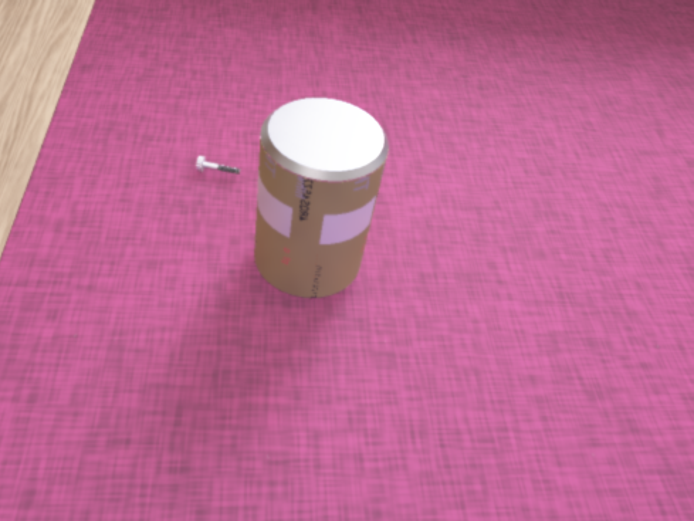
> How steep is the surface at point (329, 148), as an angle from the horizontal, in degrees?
approx. 0 deg
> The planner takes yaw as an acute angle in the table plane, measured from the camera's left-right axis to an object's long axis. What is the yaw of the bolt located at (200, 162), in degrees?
approx. 7 deg
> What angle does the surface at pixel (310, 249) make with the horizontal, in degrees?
approx. 90 deg
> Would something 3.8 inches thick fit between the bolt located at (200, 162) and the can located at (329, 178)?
no
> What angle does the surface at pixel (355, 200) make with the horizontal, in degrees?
approx. 90 deg
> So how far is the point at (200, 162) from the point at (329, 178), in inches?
approx. 6.9 inches
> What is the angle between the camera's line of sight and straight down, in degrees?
approx. 43 deg
